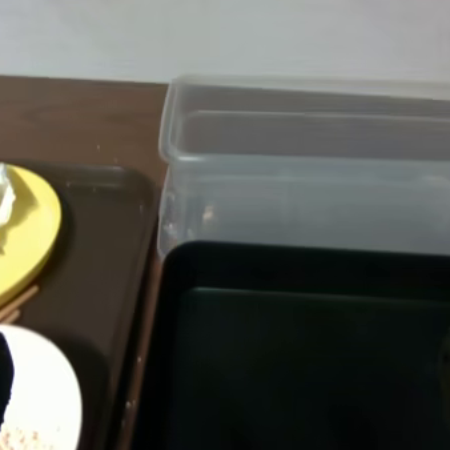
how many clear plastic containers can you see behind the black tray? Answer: There is one clear plastic container.
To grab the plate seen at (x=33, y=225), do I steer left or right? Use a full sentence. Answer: The plate seen at (x=33, y=225) is positioned to the gripper's left.
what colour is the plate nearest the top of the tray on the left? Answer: Yellow
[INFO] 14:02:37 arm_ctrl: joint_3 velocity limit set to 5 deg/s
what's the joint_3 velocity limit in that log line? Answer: The joint_3 velocity limit is 5 deg/s.
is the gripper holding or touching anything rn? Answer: I can't tell, since only a bit of a dark shape shows at the left edge and no grasp is clearly visible.
